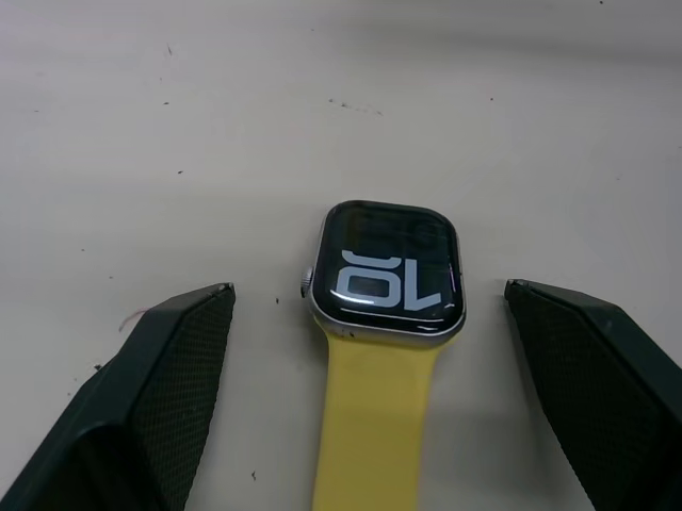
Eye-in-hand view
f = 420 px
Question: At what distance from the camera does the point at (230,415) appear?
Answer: Its depth is about 101 mm.

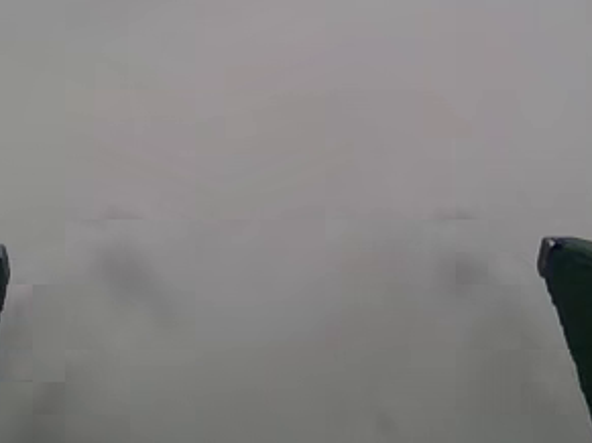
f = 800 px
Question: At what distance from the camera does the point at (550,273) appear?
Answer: Its depth is about 106 mm.

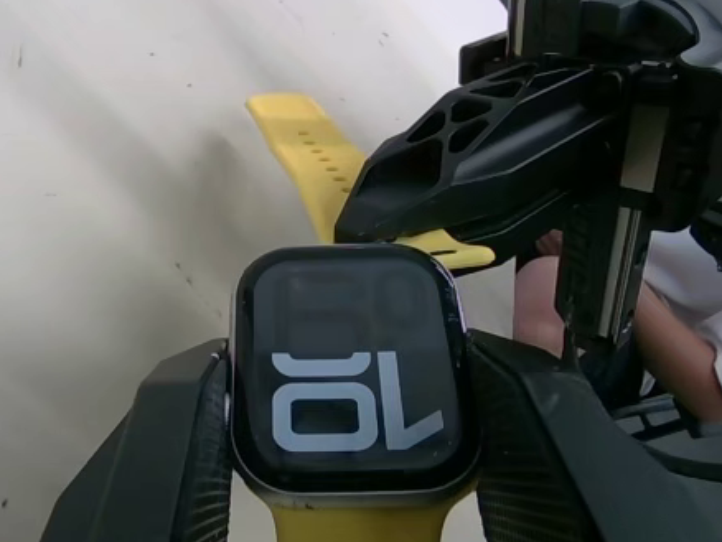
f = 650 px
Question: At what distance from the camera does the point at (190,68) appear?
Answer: Its depth is about 198 mm.

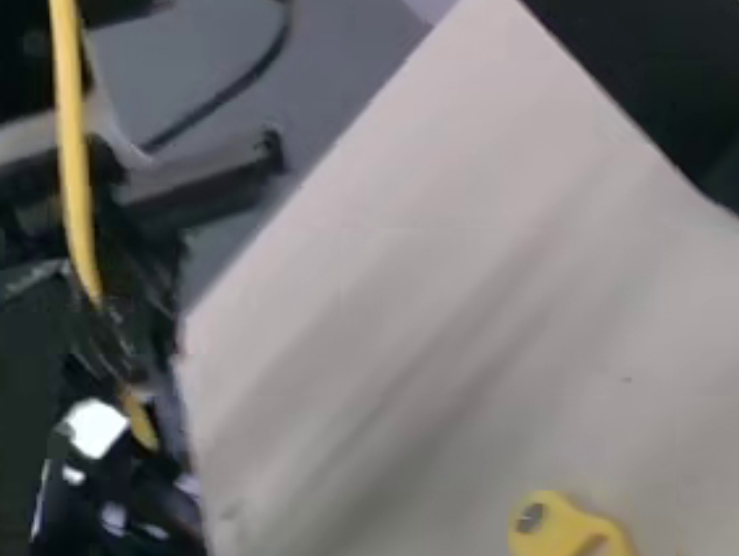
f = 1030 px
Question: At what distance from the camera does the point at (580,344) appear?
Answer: Its depth is about 351 mm.

